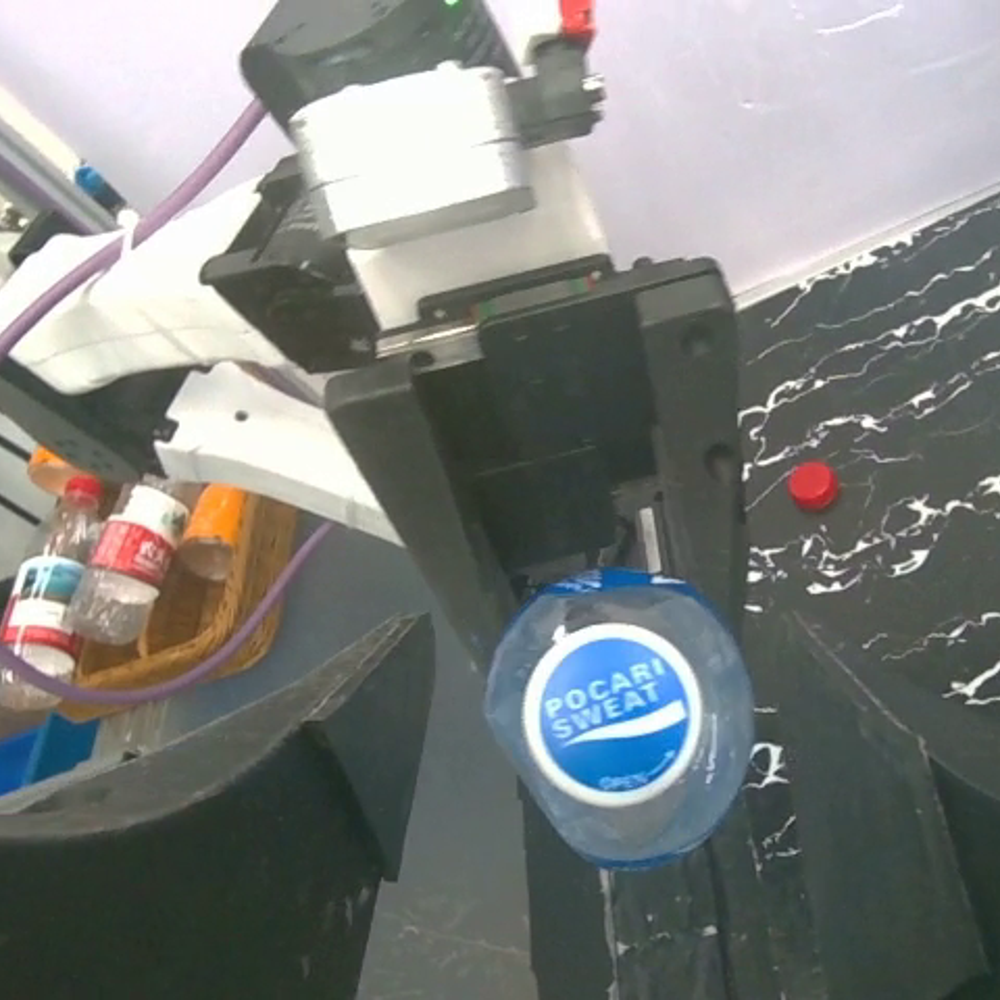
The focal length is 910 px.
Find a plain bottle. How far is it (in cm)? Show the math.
Location: (142, 530)
Edge pixels: (99, 544), (167, 571)
Size in pixels = √((167 - 99)² + (571 - 544)²) = 73 px
Actual size ≈ 6.1 cm
Depth = focal length · actual size / size in pixels = 910 · 6.1 / 73 = 76.0 cm
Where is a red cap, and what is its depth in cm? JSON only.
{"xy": [811, 478], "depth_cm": 61.6}
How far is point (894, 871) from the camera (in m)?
0.084
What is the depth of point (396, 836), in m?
0.122
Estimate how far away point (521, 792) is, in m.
0.597
